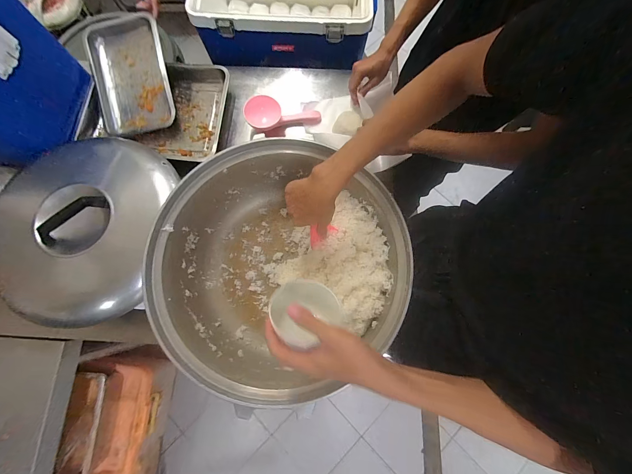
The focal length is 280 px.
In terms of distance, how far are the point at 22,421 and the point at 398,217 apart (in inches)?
53.91

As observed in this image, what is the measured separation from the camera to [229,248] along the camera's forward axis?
0.680 m

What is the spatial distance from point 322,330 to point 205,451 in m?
1.569

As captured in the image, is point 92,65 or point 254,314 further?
point 92,65

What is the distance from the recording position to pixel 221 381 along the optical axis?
46.5 cm

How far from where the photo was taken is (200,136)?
76.9cm

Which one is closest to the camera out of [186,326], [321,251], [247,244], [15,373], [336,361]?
[336,361]

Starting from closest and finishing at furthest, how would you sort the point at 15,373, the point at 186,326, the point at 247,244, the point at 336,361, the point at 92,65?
the point at 336,361, the point at 186,326, the point at 247,244, the point at 92,65, the point at 15,373

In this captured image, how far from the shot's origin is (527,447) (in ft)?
1.024

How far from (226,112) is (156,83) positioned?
0.668 feet

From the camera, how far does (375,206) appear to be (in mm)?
560

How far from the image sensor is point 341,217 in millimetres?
616

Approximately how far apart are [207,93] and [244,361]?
721 millimetres

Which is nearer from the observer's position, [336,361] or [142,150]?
[336,361]

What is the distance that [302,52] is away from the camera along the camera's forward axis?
84.0cm

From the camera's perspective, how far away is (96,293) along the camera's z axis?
715 millimetres

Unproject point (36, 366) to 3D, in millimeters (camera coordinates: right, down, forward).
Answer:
(-910, 421, 898)

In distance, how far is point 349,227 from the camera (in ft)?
1.974

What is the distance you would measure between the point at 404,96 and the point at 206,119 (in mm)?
557

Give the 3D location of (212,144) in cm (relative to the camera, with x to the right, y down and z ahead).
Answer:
(-28.6, -25.7, 76.3)

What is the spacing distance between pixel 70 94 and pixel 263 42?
509mm

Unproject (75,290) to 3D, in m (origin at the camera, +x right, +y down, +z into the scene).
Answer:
(-0.602, 0.135, 0.689)

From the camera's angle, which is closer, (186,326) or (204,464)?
(186,326)
